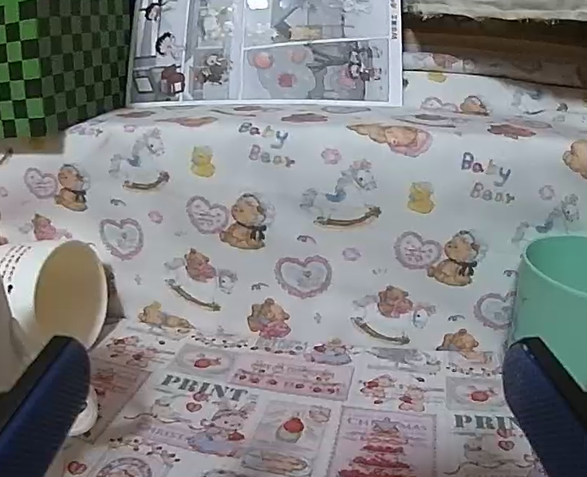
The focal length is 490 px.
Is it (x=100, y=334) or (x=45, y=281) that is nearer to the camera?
(x=45, y=281)

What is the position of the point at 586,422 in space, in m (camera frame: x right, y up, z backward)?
(0.051, -0.033, -0.071)

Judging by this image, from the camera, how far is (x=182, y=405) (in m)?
0.268

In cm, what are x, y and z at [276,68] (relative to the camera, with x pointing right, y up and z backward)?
(-1.4, 13.1, -36.5)

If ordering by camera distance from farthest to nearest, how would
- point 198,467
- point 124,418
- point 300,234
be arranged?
point 300,234, point 124,418, point 198,467

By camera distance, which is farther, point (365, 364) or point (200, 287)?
point (200, 287)

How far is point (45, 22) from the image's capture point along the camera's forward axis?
0.266 m

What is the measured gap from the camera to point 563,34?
0.349 m

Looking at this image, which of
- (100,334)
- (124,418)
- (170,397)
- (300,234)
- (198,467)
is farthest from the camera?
(100,334)

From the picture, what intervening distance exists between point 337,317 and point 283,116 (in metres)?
0.138

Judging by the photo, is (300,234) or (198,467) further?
(300,234)

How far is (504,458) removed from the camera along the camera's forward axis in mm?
220

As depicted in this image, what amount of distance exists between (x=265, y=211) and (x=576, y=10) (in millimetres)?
244

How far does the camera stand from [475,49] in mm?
355

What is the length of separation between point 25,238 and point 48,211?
39 millimetres

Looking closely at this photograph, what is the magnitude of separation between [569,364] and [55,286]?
0.993ft

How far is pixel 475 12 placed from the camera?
30.1 cm

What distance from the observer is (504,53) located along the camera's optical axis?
35.3cm

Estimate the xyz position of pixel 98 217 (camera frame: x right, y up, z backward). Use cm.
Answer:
(-13.8, 1.3, -32.8)

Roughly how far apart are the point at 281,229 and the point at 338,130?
0.070 metres

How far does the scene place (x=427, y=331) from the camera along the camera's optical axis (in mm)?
317

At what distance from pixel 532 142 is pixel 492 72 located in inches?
4.98

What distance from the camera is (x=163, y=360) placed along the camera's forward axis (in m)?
0.309
